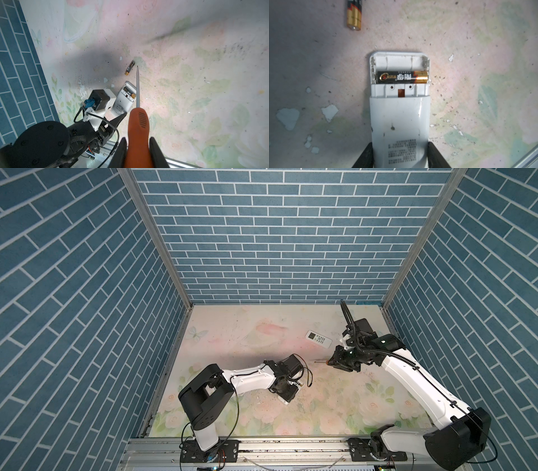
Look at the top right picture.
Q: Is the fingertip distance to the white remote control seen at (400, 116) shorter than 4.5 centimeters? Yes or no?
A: yes
